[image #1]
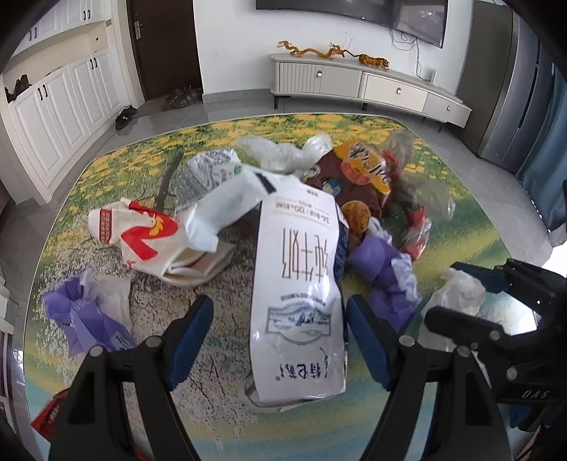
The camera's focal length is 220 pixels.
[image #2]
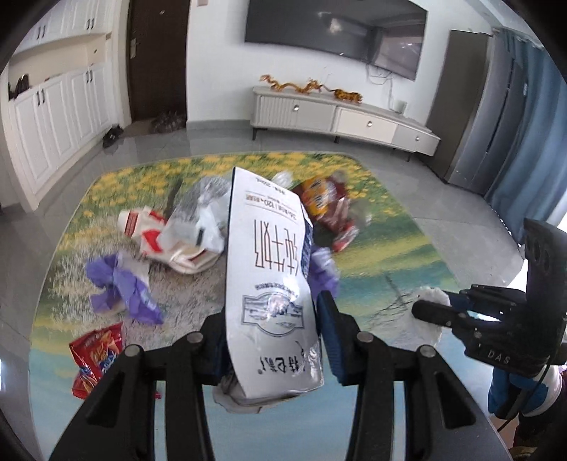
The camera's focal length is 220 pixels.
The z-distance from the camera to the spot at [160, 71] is 160.0 cm.
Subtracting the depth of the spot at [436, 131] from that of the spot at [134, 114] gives 28.2 cm.
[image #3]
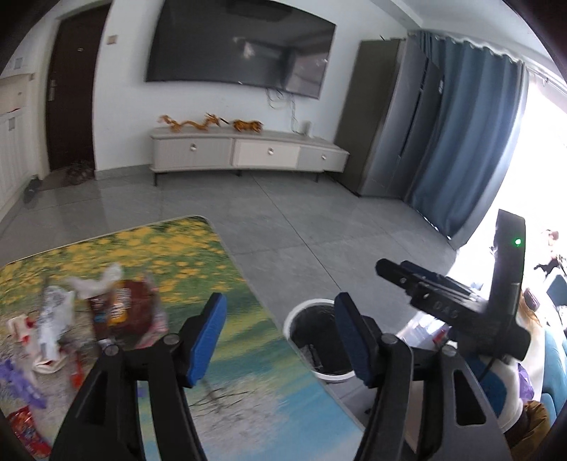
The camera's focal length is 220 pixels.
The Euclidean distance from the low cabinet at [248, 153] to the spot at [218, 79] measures 68.9 cm.
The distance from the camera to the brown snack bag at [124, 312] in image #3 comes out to 19.7 cm.
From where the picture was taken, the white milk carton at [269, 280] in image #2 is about 9.4 cm away.
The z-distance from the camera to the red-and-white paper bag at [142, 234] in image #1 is 14.6 cm.
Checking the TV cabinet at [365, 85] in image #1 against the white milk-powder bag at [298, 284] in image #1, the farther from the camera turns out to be the TV cabinet.
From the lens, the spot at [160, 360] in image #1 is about 6.3 cm away.
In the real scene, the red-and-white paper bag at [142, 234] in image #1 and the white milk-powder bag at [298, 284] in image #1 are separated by 12.7 cm, point to point.
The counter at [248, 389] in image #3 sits 20.9 cm from the camera.
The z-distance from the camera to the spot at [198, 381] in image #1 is 10.6 cm.
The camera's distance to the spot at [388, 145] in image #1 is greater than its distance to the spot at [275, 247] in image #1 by 6.2 cm.
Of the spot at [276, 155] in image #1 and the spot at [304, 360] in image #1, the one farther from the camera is the spot at [276, 155] in image #1.
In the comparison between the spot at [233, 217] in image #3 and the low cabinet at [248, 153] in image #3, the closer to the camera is the spot at [233, 217] in image #3.
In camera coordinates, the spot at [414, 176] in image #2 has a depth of 159.7 cm.
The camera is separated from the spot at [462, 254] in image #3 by 168.9 cm.
